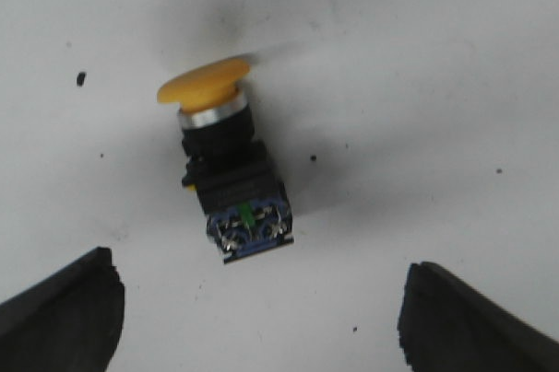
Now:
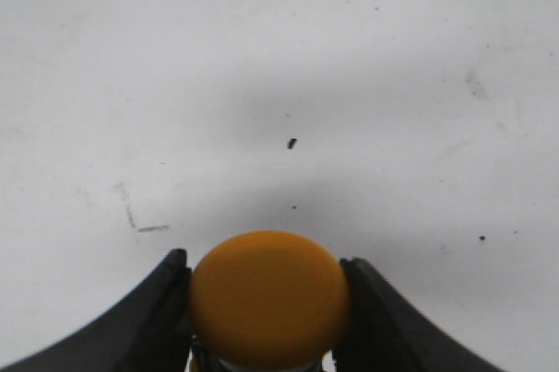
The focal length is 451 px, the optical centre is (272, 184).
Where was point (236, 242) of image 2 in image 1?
moved
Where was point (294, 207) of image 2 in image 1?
[106, 152]
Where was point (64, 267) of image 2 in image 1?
out of view
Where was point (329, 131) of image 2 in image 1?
[123, 57]
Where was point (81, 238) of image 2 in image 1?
out of view
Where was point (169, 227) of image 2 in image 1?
out of view
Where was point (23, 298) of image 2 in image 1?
out of view
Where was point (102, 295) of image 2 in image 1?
out of view
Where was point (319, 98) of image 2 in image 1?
[100, 19]
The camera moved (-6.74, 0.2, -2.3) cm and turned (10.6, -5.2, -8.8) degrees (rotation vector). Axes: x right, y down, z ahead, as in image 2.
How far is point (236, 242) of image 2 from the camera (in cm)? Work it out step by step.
Same point in image 1: it moved, so can't triangulate
Depth by eye ≈ 10.9 cm
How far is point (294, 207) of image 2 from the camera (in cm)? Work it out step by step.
Same point in image 1: (106, 152)
Lens distortion: small
Corrected for the turn = (106, 152) rotated by (-10.6, 5.2, 8.8) degrees = (151, 214)
Shift in x = 151 − 294 = -143 px
Pixels from centre = 151 − 272 = -121 px
Depth = (focal length × move right − pixels from centre × move ahead) / shift = (451 × (-6.74) − (-121) × (-2.3)) / (-143) = (-3039.74 − 278.3) / (-143) = -3318.04 / (-143) = 23.2 cm
